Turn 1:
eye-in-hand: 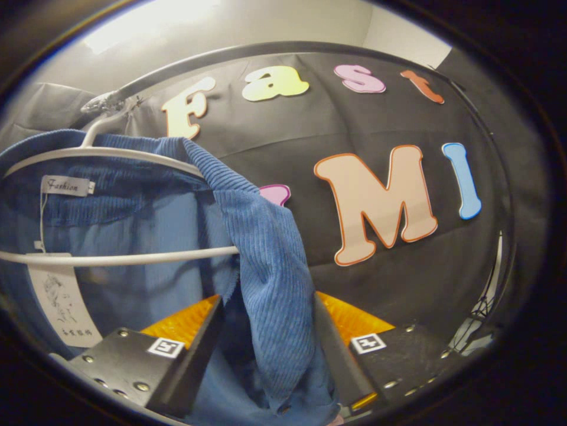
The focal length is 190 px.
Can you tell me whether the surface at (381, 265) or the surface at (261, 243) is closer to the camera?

The surface at (261, 243).

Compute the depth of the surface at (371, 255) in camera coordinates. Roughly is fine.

0.45 m.

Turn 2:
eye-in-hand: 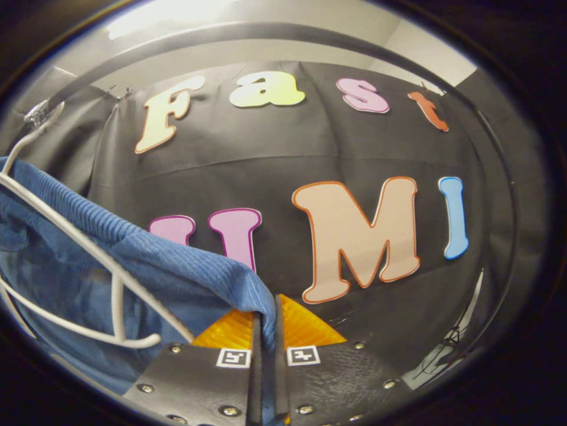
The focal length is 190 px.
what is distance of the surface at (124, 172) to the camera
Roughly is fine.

0.43 m.

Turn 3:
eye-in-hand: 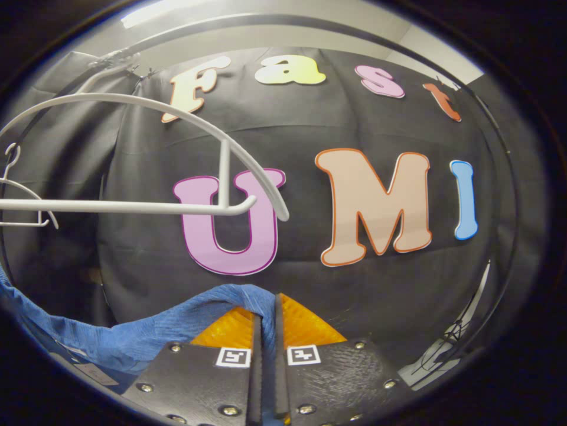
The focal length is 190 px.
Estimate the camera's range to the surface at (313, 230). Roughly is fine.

0.44 m.

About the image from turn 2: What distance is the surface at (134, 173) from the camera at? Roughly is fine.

0.43 m.

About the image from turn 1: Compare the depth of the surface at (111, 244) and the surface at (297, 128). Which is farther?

The surface at (297, 128).

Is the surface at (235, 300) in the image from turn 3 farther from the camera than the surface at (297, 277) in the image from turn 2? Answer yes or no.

No.

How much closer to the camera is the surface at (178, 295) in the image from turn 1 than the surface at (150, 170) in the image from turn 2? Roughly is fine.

0.30 m.

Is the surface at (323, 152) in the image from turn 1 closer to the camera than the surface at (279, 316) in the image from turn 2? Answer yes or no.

No.

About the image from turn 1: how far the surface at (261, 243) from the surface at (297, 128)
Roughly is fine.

0.48 m.

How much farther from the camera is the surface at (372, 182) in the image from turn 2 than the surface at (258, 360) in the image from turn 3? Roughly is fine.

0.38 m.

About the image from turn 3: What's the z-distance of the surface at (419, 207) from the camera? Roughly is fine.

0.43 m.

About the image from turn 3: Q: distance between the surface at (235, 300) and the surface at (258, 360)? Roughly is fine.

0.06 m.

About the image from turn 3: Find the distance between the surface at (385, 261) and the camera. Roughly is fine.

0.43 m.

